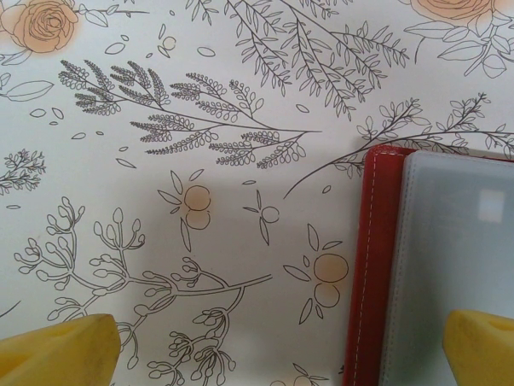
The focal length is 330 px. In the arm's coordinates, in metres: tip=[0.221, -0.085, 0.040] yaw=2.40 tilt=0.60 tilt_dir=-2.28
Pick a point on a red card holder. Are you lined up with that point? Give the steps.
Red card holder: at (384, 168)
Going straight down, the gripper lands at: (283, 309)
Error right in the picture ≈ 0.038 m
Error up in the picture ≈ 0.051 m
Picture right, in the arm's axes = (cos(yaw), sin(yaw)) = (cos(2.40), sin(2.40)) = (-0.737, 0.675)
Picture up, in the arm's axes = (-sin(yaw), cos(yaw)) = (-0.675, -0.737)
Move = error right · picture right + error up · picture up = 0.038 · (-0.737, 0.675) + 0.051 · (-0.675, -0.737) = (-0.062, -0.012) m
Goal = tip + move = (0.221, -0.085) + (-0.062, -0.012) = (0.159, -0.097) m
Distance to move = √((-0.062)² + (-0.012)²) = 0.063 m
Lined up (within 0.02 m)? 0.063 ≥ 0.02, so no
